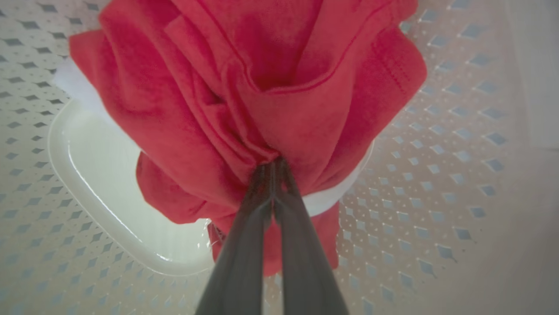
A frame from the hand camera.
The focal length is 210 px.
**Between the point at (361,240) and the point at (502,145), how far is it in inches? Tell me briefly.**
Around 3.9 inches.

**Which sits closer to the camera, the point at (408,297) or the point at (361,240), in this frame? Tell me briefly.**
The point at (408,297), it seems.

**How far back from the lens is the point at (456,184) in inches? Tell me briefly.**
5.1 inches.

